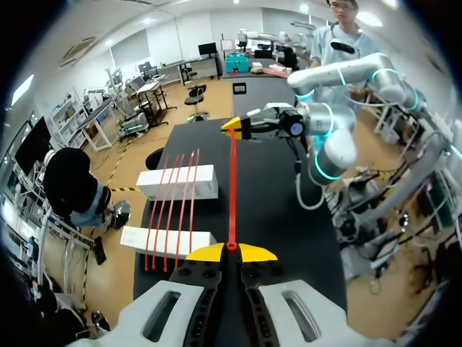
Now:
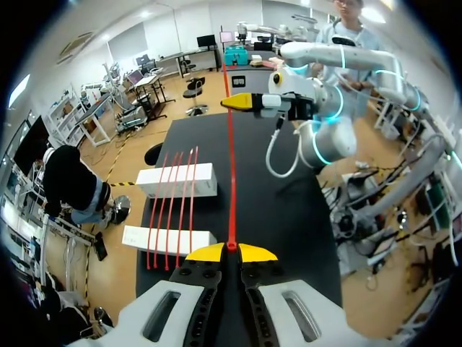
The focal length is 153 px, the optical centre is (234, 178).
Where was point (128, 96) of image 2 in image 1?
[130, 102]
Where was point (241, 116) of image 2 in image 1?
hidden
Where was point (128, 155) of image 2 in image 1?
[129, 161]
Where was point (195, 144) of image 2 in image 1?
[197, 147]
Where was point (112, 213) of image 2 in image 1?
[112, 218]
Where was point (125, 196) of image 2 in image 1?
[126, 202]
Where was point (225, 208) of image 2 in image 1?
[226, 210]
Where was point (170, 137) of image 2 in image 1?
[171, 141]
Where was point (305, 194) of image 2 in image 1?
[307, 196]
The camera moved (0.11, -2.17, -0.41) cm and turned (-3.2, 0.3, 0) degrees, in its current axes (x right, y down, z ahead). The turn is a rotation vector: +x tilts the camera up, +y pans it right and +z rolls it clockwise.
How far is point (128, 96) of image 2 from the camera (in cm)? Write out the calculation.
In image 1: (130, 102)
Lens distortion: too large to triangulate
Depth ~ 339.7 cm
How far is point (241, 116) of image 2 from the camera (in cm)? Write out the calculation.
In image 1: hidden, so can't triangulate
Depth ~ 80.9 cm
